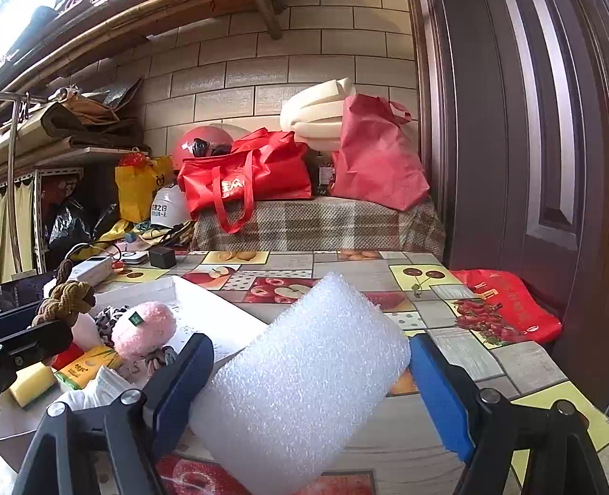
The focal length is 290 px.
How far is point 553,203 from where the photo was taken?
49.8cm

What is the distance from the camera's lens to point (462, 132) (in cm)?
69.4

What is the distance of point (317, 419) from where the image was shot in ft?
0.289

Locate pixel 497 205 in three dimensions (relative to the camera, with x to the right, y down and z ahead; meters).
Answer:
(0.562, -0.128, 0.716)

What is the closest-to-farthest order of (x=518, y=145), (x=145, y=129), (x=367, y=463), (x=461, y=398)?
(x=461, y=398), (x=367, y=463), (x=518, y=145), (x=145, y=129)

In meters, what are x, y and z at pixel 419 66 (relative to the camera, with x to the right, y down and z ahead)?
(0.409, -0.659, 0.849)

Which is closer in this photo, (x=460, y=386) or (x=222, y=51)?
(x=460, y=386)

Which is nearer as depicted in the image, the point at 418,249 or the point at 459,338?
the point at 459,338

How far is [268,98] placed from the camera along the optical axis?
1.092m

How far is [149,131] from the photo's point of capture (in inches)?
45.71

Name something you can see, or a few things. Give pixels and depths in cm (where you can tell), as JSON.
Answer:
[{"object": "pink plush roll", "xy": [146, 328], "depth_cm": 22.5}, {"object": "yellow sponge", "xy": [32, 385]}]

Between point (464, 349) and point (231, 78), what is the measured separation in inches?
49.80

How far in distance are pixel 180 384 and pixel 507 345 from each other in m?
0.351

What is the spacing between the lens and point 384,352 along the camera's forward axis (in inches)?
4.15

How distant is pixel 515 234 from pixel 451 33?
2.090ft

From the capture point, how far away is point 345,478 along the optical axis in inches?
6.01

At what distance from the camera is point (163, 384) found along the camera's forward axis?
0.253 ft

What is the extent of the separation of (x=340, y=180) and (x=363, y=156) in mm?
103
